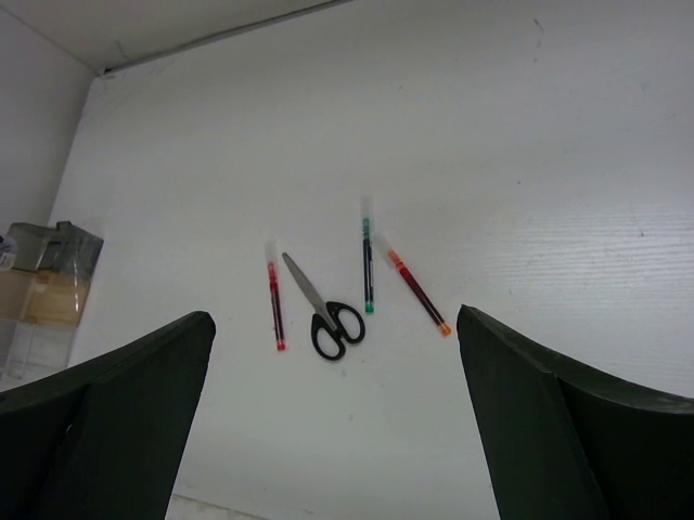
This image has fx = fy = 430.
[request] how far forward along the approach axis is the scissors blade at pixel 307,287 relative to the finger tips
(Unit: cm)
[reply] Roughly 22.7 centimeters ahead of the tips.
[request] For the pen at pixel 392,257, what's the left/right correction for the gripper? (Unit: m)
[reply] Roughly 0.054 meters right for the pen at pixel 392,257.
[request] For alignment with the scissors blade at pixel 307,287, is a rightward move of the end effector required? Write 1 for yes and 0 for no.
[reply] 0
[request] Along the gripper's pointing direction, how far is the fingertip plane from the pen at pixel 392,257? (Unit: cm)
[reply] 23.2 centimeters in the pointing direction.
